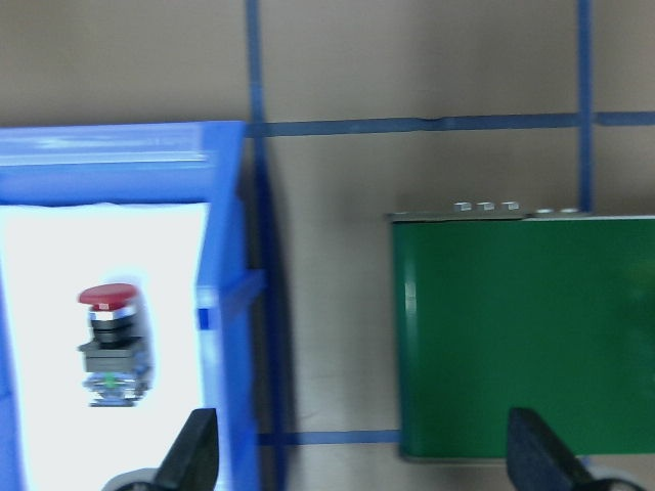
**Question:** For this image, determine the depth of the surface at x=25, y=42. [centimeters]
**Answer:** 35.2 cm

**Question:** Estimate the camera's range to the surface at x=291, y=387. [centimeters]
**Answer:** 36.8 cm

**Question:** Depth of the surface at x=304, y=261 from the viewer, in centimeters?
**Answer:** 35.9 cm

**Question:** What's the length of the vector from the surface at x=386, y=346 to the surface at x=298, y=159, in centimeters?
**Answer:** 15.7 cm

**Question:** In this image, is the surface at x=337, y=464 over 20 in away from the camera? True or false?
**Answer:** false

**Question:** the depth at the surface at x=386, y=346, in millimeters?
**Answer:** 363 mm

